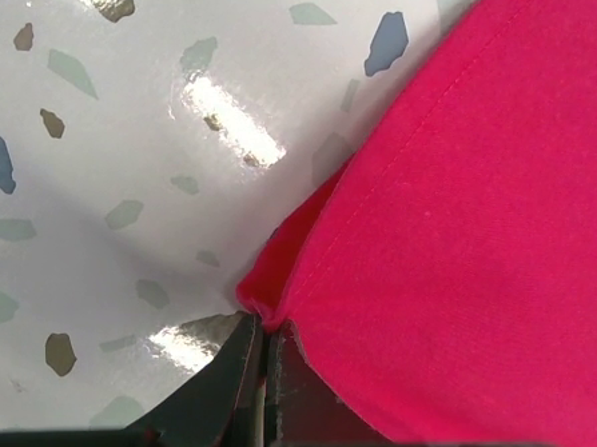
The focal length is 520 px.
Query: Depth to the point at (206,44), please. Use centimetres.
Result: 14.8 cm
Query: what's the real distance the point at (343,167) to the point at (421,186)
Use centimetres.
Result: 3.0 cm
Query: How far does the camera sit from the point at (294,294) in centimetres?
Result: 17.2 cm
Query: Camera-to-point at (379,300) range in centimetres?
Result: 18.6 cm
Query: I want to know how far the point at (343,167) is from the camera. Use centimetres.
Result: 17.2 cm
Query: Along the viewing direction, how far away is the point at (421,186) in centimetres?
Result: 18.2 cm
